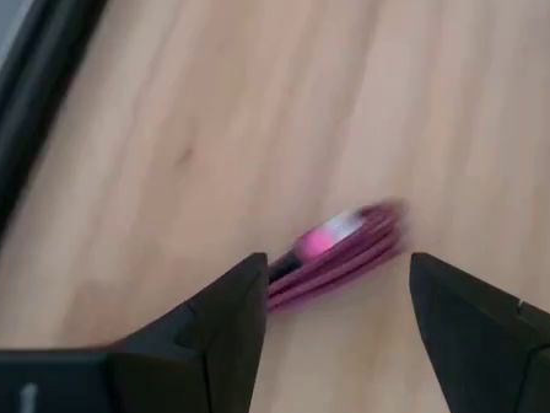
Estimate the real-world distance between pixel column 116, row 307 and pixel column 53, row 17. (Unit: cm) about 13.2 cm
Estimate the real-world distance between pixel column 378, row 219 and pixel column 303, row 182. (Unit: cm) about 3.8 cm
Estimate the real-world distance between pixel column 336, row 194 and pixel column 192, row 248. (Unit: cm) about 6.5 cm
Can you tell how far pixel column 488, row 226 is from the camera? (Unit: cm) about 16.3 cm
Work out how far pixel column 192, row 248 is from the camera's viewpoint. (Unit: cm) about 16.9 cm
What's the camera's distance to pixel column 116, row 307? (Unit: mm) about 166 mm
